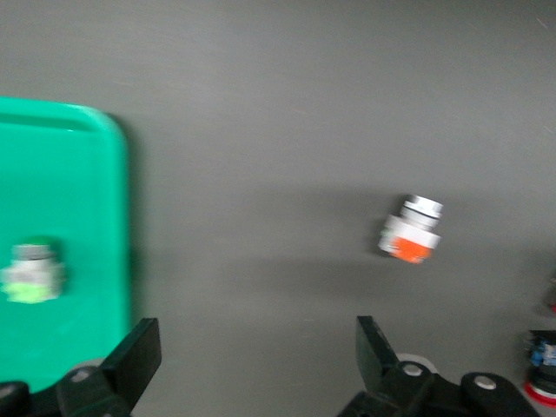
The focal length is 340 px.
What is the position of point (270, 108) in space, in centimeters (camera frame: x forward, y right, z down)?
(31.9, -1.0, -9.9)

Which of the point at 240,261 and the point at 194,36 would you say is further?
the point at 240,261

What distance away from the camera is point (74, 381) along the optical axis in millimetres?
102

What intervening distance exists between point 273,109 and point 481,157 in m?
0.21

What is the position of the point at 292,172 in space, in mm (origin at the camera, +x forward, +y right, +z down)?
(334, 12, -39)

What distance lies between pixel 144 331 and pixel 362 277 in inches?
10.61

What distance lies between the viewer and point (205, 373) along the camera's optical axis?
391 mm

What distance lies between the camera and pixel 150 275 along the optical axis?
1.183 ft

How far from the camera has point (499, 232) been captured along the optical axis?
0.35 metres

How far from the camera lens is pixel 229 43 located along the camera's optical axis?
305mm

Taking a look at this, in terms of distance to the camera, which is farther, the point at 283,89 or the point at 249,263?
the point at 249,263

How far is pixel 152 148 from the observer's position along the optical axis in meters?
0.33

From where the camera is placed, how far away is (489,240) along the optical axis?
0.35 metres

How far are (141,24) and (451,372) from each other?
492mm

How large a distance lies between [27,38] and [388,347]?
384mm

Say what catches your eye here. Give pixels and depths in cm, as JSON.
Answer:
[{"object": "green tray", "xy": [78, 148], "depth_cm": 32.5}, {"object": "green-capped white button", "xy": [30, 274], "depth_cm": 32.6}, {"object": "orange-capped white button", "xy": [411, 230], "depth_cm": 32.2}]

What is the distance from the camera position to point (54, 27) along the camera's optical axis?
301mm

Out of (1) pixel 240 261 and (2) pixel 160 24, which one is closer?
(2) pixel 160 24
